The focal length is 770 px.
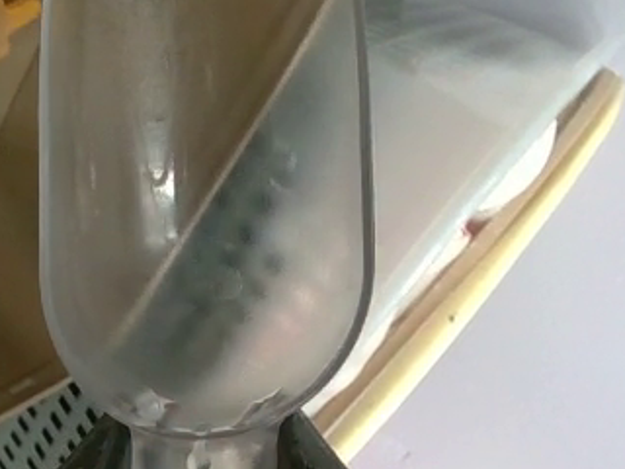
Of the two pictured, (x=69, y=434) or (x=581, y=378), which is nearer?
(x=69, y=434)

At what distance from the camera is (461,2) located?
1.342 feet

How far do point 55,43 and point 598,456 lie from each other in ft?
1.355

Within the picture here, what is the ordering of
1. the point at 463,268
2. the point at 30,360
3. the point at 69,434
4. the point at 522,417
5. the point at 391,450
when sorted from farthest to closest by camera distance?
the point at 391,450, the point at 522,417, the point at 463,268, the point at 69,434, the point at 30,360

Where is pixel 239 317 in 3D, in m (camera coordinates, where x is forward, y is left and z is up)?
(0.128, 0.012, -0.014)

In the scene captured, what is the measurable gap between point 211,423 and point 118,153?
0.155 feet

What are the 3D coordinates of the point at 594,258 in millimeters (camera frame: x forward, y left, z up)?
(422, -148, -14)

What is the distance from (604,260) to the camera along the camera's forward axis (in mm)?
421

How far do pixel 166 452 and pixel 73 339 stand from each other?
24mm

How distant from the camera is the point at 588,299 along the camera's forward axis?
1.408 ft

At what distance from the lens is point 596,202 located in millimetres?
415

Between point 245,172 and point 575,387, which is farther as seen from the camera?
point 575,387

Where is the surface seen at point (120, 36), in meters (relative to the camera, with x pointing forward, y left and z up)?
(0.126, 0.032, 0.032)

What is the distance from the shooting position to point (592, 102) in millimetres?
331

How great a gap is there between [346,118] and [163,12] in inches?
1.40

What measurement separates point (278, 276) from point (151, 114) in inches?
1.35

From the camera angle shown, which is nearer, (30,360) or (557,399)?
(30,360)

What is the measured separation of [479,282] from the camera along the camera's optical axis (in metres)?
0.306

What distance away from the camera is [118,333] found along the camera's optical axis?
123 millimetres

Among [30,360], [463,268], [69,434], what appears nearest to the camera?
[30,360]

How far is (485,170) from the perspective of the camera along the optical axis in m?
0.175

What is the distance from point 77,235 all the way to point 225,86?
1.38 inches

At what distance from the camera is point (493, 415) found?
0.469 meters
